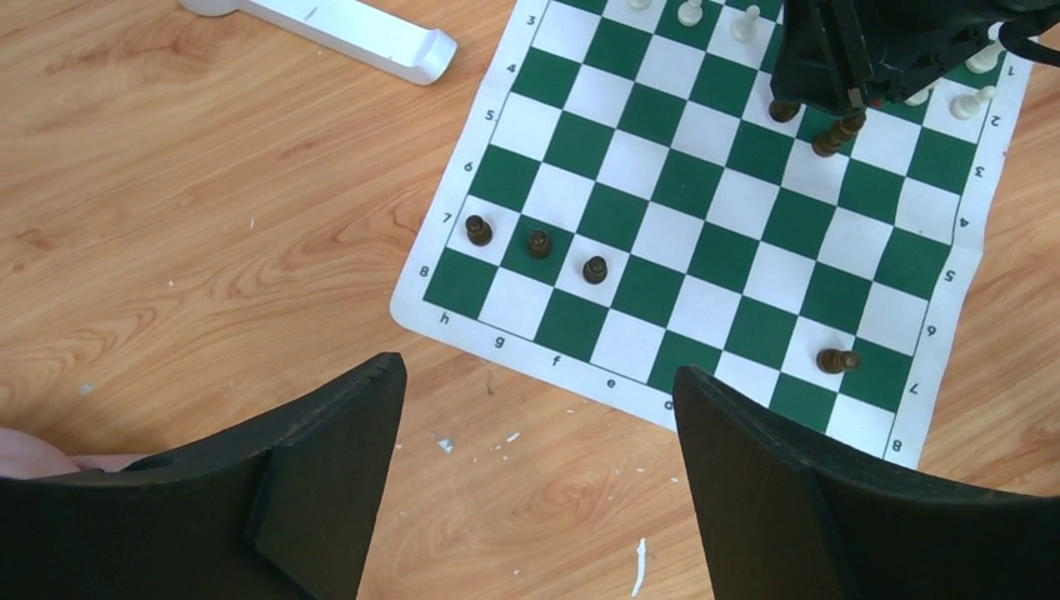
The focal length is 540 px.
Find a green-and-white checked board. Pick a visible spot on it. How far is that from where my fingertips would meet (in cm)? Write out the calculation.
Where the fingertips would meet: pixel (536, 373), depth ~ 14.9 cm
Green-and-white checked board: pixel (785, 253), depth ~ 34.1 cm
Forward = object depth - fingertip depth = 34.1 - 14.9 = 19.2 cm
Right of the fingertips ~ 15.7 cm
Down from the fingertips ~ -5.2 cm
Straight-line distance = sqrt(forward**2 + right**2 + down**2) = sqrt(19.2**2 + 15.7**2 + (-5.2)**2) = 25.3 cm
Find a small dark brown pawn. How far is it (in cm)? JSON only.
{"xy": [594, 271], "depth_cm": 32.9}
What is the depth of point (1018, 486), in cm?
32.0
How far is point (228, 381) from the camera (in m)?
0.340
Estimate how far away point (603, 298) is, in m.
0.340
